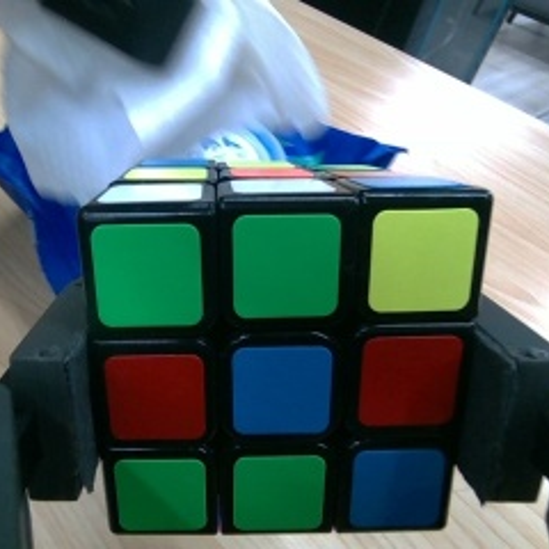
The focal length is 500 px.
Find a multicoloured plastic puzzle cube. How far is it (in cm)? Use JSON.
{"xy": [282, 277], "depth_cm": 7.2}
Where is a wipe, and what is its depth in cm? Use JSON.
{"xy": [104, 110], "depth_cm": 15.4}
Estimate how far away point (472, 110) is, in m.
0.432
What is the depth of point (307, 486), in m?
0.081
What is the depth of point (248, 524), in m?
0.083
